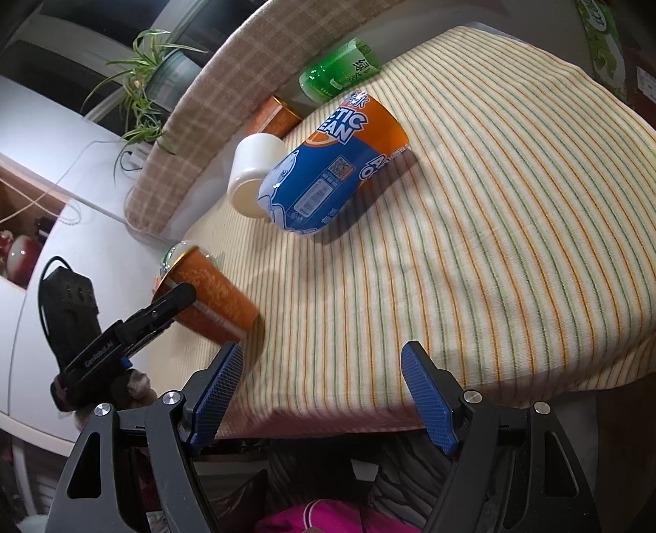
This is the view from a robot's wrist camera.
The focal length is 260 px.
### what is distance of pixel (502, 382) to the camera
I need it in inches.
Maybe 3.8 inches.

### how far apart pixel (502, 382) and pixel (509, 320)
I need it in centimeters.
I get 3.1 centimeters.

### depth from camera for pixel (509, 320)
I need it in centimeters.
I'd say 10.6 centimeters.

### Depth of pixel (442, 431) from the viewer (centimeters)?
Somewhere near 6.4 centimeters.

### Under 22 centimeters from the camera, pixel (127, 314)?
no

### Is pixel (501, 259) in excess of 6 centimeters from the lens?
yes

